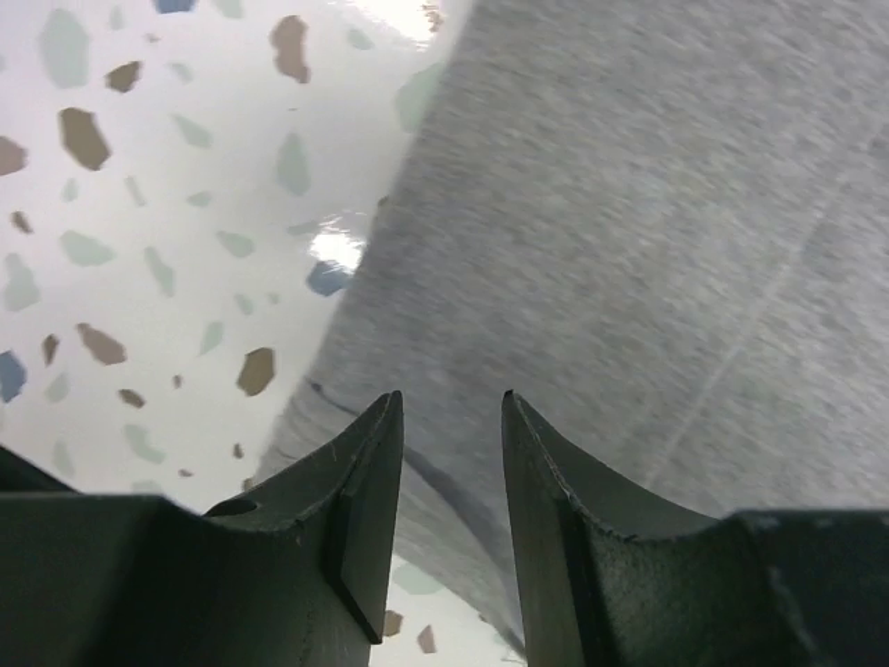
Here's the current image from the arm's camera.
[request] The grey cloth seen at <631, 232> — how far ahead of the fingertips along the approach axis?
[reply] 0.055 m.
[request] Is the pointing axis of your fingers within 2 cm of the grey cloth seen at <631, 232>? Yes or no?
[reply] No.
